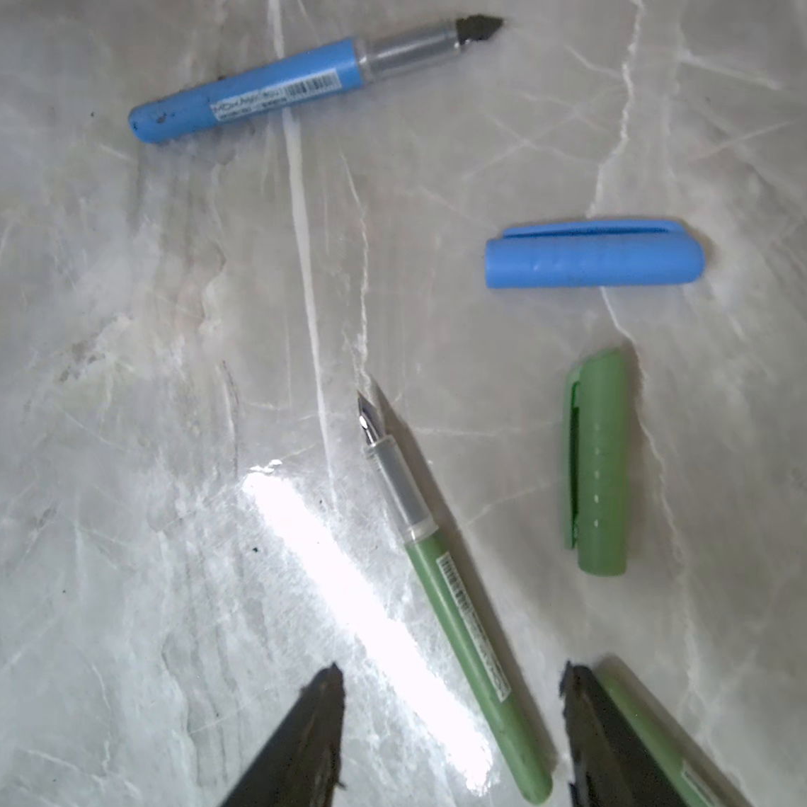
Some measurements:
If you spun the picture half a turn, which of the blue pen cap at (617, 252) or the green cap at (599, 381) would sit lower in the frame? The blue pen cap.
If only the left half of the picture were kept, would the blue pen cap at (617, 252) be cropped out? Yes.
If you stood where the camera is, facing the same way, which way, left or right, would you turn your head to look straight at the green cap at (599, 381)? Right.
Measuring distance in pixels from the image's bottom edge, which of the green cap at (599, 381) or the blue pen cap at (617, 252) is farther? The blue pen cap.
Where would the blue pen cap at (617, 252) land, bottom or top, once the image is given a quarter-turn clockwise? Bottom.
